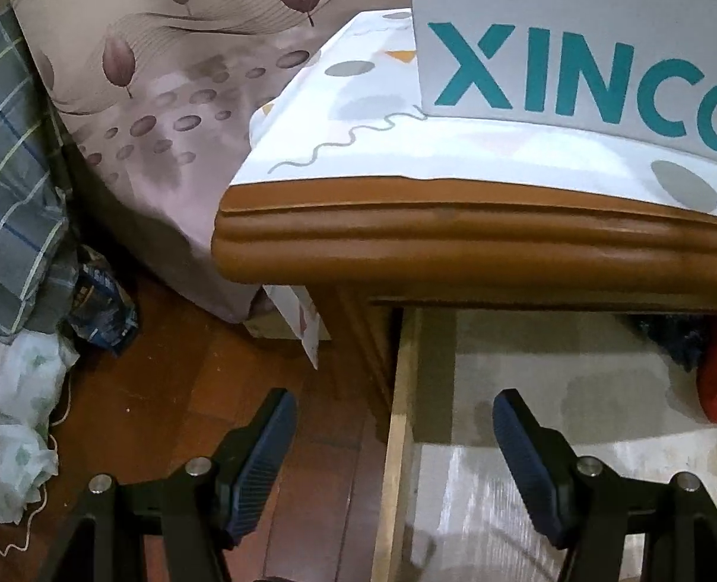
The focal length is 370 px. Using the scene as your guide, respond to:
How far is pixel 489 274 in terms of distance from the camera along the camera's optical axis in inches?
4.30

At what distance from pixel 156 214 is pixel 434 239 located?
53.0 centimetres

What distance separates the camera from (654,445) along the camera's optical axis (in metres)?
0.212

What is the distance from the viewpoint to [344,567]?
1.366ft

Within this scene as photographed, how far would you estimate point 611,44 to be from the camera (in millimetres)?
87

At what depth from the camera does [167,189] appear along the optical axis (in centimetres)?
49.1

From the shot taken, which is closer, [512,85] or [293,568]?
[512,85]

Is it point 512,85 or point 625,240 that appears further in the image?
point 512,85

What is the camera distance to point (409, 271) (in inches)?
4.57

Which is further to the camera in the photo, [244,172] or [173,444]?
[173,444]

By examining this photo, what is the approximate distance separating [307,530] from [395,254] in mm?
513

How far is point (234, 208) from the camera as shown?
12.8cm

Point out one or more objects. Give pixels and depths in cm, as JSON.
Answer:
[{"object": "leaf-patterned bedspread", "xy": [174, 34], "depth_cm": 35.1}, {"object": "wooden floor", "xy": [174, 389], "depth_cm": 64.9}]

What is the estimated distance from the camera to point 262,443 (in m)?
0.087

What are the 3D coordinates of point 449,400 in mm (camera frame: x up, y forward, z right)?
(-91, 285, 74)

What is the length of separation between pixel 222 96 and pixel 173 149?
113 millimetres

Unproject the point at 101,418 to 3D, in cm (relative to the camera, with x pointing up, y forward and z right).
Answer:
(-28.2, 63.6, -58.8)

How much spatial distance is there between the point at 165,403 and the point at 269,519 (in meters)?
0.318
